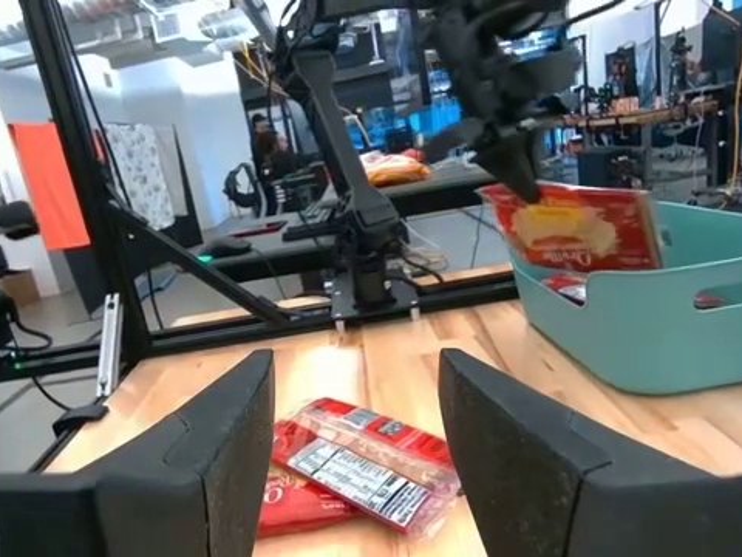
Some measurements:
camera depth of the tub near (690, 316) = 38.3 cm
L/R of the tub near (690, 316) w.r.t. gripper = right
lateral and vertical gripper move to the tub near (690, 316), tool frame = right by 28.0 cm, down by 10.5 cm
